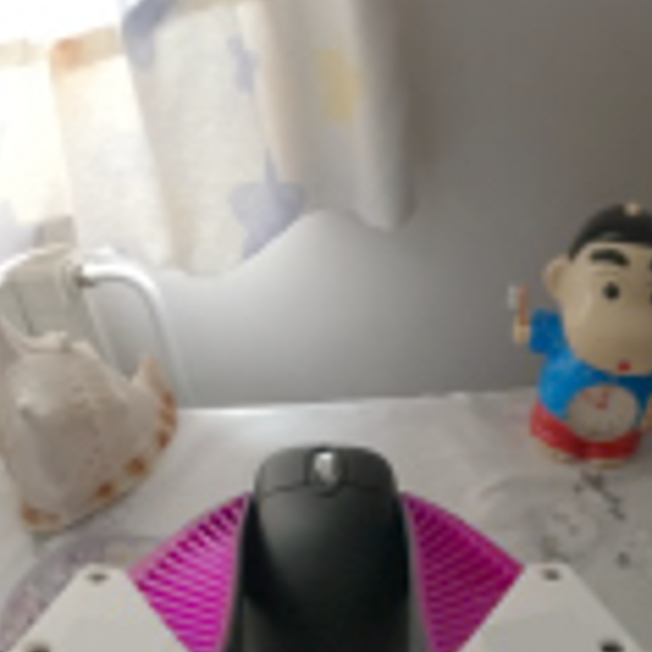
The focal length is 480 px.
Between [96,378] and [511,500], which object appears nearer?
[511,500]

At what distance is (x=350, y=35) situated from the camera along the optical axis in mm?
441

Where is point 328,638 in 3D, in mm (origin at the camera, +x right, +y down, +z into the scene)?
(0, 79, 104)

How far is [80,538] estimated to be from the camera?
0.359m

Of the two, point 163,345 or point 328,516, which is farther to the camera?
point 163,345

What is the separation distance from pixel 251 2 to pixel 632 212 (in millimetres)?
461

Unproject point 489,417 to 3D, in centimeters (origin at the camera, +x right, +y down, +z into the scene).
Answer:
(16.2, 9.1, 45.7)

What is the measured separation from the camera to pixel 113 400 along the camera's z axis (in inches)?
16.15

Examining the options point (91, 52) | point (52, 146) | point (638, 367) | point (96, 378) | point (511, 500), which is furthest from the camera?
point (52, 146)

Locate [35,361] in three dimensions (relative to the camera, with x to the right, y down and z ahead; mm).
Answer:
(-252, 33, 366)

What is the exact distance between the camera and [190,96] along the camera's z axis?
43.8 cm

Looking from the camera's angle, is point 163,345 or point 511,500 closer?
point 511,500

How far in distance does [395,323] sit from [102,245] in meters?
0.441

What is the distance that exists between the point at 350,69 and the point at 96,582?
0.514 meters

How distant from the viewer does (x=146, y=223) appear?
56.0 centimetres

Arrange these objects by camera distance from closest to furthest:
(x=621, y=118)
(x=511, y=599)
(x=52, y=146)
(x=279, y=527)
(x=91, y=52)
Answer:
(x=511, y=599) < (x=279, y=527) < (x=91, y=52) < (x=621, y=118) < (x=52, y=146)

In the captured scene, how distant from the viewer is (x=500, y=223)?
25.19 inches

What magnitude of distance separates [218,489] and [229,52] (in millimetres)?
430

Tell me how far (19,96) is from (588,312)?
740mm

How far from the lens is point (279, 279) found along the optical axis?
2.312 feet

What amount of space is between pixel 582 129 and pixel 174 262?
57.0cm

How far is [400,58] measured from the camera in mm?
459

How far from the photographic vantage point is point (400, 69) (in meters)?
0.465
